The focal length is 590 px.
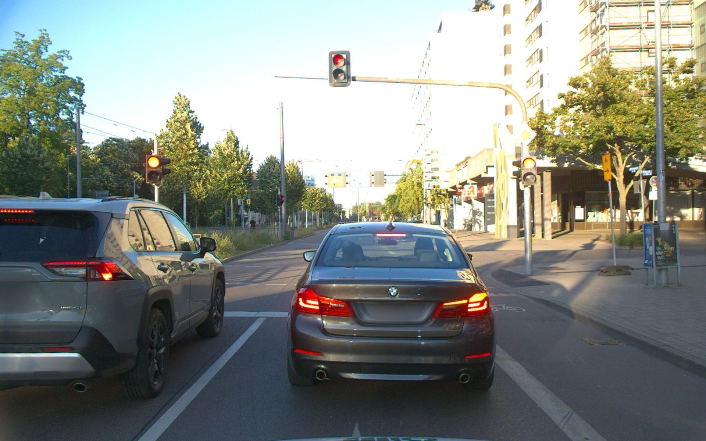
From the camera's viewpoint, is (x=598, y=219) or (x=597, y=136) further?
(x=598, y=219)

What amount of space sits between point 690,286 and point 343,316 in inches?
382

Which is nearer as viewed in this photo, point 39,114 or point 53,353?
point 53,353

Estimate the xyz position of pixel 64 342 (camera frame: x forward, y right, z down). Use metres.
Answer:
(4.14, -2.05, 0.84)

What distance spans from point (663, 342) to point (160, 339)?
18.5 ft

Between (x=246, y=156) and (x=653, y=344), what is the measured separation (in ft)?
97.5

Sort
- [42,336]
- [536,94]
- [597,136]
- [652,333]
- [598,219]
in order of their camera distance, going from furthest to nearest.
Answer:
[536,94], [598,219], [597,136], [652,333], [42,336]

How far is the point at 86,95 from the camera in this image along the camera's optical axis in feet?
221

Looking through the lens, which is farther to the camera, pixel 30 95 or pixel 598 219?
pixel 30 95

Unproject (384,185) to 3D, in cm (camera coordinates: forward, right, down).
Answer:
(7505, 327, -381)

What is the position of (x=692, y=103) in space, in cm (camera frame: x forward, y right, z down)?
(3071, 1727, -559)

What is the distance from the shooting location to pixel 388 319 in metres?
4.58

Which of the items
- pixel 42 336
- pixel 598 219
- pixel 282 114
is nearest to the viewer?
pixel 42 336

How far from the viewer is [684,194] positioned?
1898 inches

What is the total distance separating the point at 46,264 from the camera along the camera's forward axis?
4218 millimetres

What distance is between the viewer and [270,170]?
169 ft

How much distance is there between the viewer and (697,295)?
10.4 metres

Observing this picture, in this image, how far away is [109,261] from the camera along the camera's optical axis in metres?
4.33

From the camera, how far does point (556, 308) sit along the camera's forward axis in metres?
10.5

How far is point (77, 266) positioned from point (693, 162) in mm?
39722

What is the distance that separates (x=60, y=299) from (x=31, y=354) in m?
0.39

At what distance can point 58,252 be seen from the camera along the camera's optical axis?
4.33 metres

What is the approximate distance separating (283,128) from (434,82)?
2954 cm
